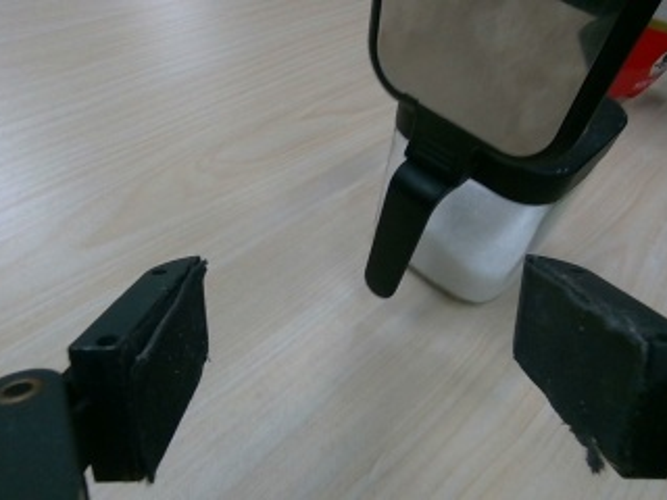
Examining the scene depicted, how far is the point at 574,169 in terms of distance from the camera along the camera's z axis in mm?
154

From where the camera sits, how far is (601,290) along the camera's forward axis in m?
0.082

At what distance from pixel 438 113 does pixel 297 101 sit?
0.189 m

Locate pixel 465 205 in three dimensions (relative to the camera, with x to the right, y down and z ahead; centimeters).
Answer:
(5.4, -1.8, 18.6)

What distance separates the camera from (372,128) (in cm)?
29.9

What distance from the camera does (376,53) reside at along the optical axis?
152 millimetres

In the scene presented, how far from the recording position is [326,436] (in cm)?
16.9

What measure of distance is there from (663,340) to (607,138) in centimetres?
12.6

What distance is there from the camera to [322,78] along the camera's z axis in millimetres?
335

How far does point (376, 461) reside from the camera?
16.5cm

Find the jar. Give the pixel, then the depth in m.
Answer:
[480,240], 0.193 m

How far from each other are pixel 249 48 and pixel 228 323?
0.820 ft

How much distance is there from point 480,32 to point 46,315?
19.6cm

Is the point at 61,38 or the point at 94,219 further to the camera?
the point at 61,38

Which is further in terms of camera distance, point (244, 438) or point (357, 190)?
point (357, 190)

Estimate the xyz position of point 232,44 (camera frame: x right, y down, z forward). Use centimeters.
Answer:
(-8.1, -16.4, 35.8)

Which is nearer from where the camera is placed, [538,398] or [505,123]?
[505,123]

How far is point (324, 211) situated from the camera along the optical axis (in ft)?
0.803
